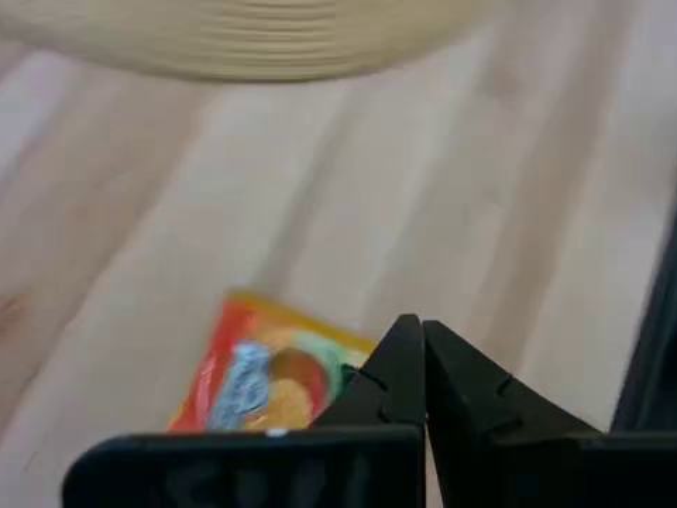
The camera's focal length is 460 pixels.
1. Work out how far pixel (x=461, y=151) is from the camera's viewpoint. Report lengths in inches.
10.5 in
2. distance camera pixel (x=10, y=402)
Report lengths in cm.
17.8 cm
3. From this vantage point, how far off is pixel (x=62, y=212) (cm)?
19.2 cm
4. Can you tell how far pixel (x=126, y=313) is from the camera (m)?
0.196 m
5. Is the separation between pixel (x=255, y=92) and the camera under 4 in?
no
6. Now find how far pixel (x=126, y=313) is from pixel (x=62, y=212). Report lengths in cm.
4.7 cm
